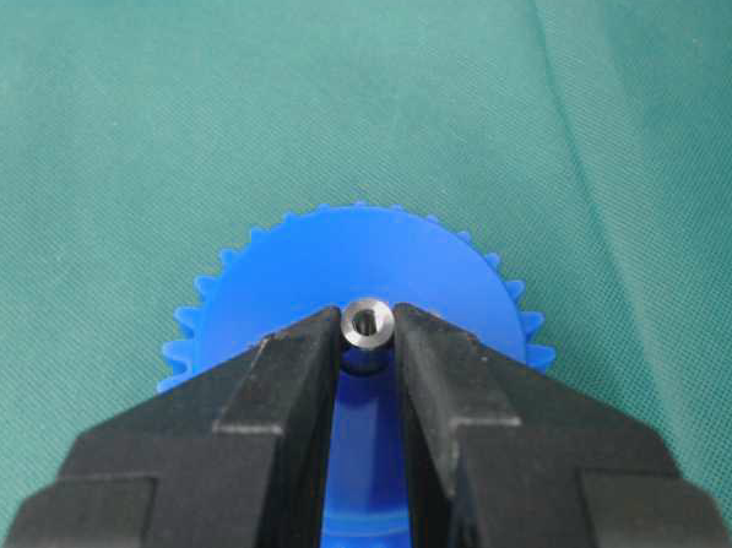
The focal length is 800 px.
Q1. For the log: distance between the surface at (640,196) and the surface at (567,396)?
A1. 146mm

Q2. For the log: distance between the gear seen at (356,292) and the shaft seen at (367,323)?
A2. 7mm

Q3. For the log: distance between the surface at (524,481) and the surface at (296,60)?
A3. 192mm

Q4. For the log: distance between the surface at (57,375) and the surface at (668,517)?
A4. 165mm

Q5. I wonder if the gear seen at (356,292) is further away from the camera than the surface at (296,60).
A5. no

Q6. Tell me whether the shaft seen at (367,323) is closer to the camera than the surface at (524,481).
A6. no

